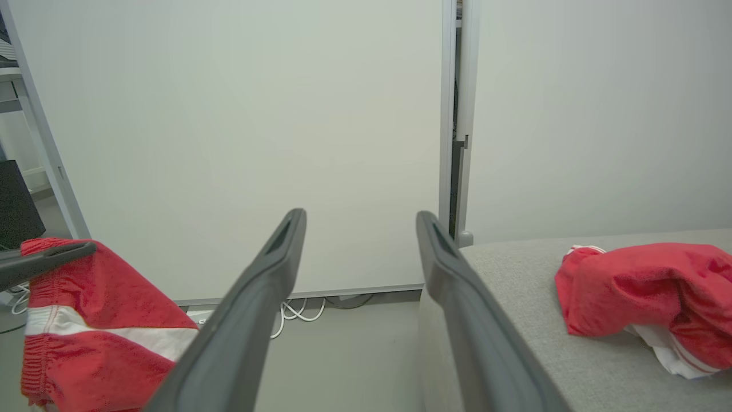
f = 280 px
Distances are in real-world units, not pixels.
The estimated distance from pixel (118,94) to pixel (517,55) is 91 centimetres.
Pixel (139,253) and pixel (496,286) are 90 centimetres apart.
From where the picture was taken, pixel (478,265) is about 43 centimetres away.
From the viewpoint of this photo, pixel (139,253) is 77 centimetres away.
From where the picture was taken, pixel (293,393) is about 62 centimetres away.
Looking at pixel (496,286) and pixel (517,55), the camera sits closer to pixel (496,286).
